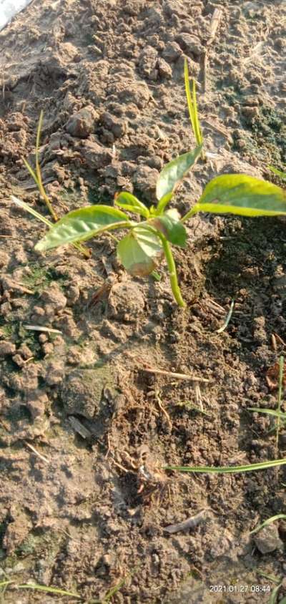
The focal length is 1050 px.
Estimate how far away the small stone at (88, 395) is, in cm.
59.8
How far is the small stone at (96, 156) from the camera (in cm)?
67.2
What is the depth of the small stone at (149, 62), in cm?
72.8
